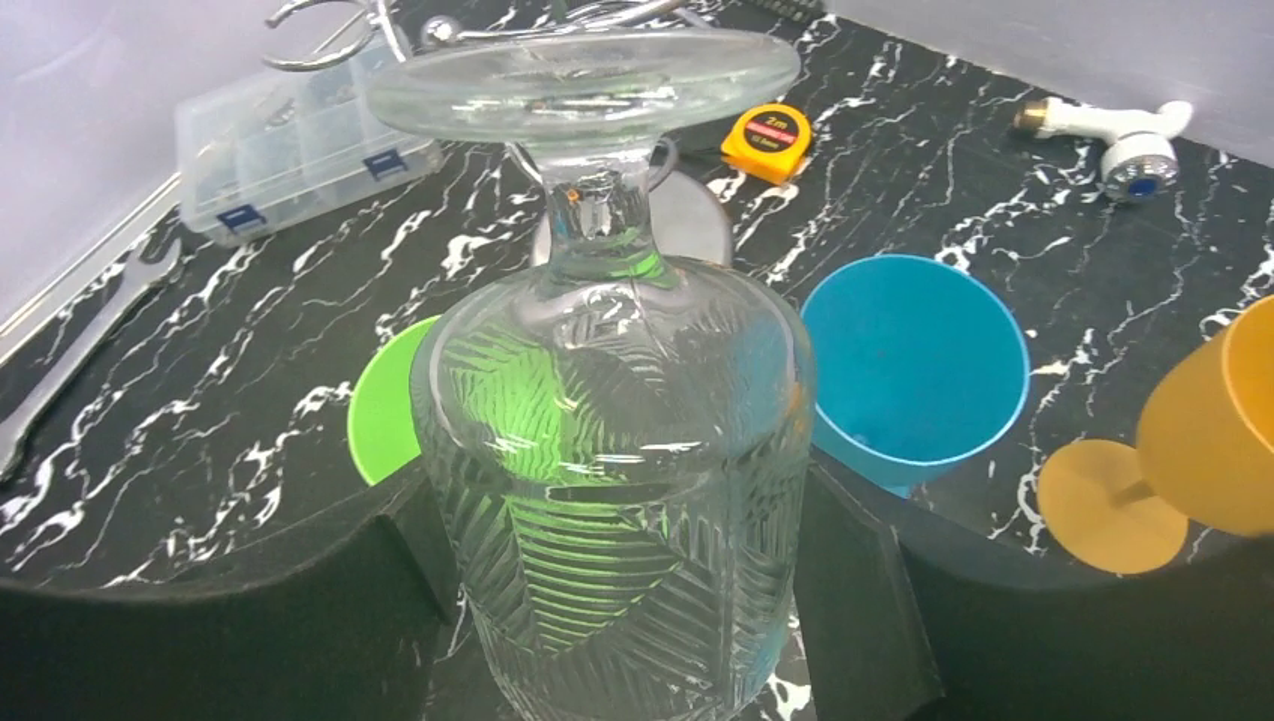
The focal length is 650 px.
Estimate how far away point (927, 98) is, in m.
0.493
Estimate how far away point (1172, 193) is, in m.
0.434
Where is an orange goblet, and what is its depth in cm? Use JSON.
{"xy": [1202, 436], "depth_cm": 23.6}
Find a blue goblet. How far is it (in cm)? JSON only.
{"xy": [914, 368], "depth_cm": 29.7}
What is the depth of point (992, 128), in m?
0.474
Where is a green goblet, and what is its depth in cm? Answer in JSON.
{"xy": [388, 413], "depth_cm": 27.7}
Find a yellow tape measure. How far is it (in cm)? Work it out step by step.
Pixel: (766, 143)
Edge pixels: (736, 123), (805, 158)
Size in pixels = √((805 − 736)² + (158 − 123)²) = 77 px
Actual size ≈ 5.8 cm
Distance = focal length × actual size ÷ size in pixels = 650 × 5.8 ÷ 77 = 49.0 cm
